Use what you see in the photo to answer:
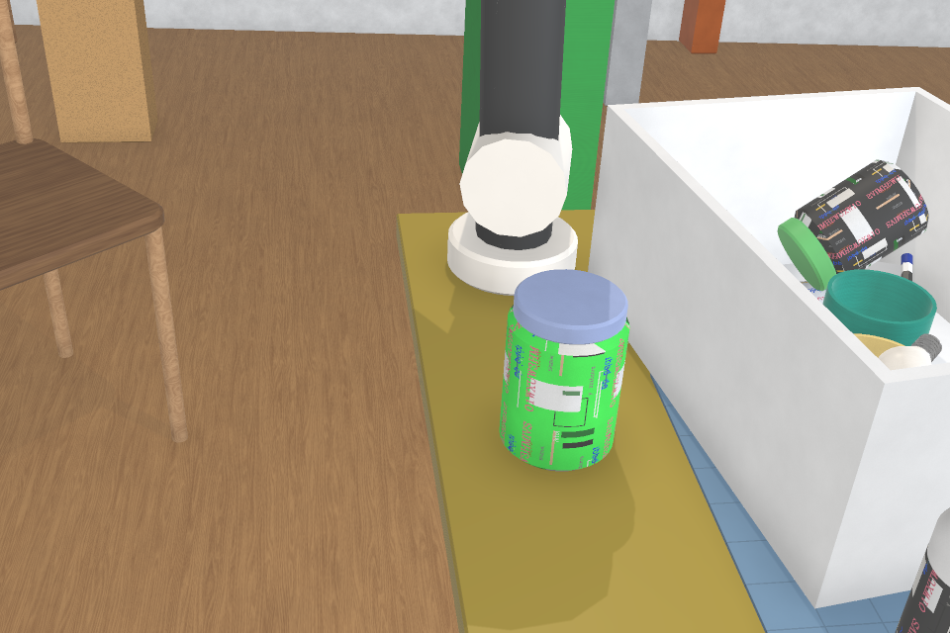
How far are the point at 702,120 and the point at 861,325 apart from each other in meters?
0.25

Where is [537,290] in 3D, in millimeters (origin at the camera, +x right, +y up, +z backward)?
(43, 18, -720)

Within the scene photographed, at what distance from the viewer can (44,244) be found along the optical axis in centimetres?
158.1

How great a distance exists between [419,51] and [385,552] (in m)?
2.48

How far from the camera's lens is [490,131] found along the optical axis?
2.961 feet

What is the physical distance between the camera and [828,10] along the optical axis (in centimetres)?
402.7

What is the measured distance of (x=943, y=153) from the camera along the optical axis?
92.0 centimetres

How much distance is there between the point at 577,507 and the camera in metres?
0.72

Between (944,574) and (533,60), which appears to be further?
(533,60)

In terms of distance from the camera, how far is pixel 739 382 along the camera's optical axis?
712 mm

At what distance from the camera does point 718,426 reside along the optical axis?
29.46 inches

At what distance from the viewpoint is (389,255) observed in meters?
2.54

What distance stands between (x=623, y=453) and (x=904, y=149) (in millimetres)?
427

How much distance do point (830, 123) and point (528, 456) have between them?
0.43 meters

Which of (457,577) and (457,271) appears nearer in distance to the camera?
(457,577)

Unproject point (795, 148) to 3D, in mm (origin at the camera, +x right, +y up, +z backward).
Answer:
(284, 149, -944)

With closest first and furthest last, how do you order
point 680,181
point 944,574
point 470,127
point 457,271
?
point 944,574 → point 680,181 → point 457,271 → point 470,127

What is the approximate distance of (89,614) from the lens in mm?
1580

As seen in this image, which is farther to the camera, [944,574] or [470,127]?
[470,127]

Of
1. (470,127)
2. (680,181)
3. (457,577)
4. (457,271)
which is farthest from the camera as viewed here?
(470,127)

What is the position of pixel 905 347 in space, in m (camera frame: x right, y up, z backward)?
(0.280, -0.020, -0.691)

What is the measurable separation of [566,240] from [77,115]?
7.773 ft

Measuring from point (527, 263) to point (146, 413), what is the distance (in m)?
1.26
